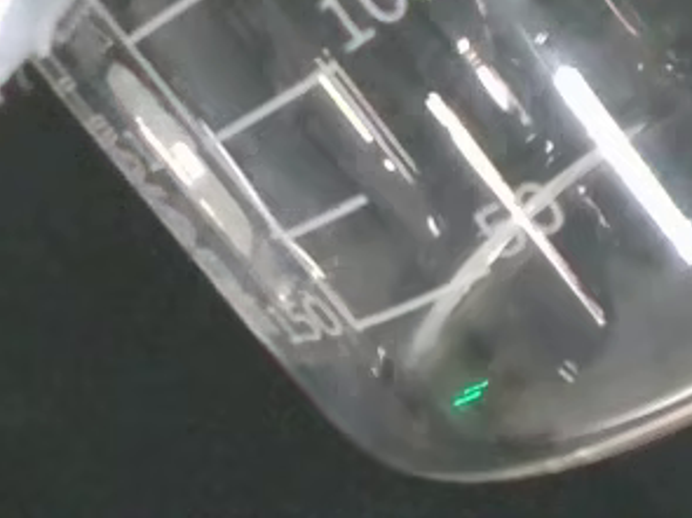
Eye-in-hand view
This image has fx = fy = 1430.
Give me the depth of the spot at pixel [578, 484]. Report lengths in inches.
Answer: 11.8
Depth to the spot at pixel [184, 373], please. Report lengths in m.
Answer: 0.265
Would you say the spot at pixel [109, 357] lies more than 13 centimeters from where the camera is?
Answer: Yes.
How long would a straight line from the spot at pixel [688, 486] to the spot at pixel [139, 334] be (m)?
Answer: 0.124
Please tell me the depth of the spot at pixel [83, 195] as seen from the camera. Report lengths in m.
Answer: 0.257
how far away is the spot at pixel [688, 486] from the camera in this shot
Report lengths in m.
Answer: 0.309
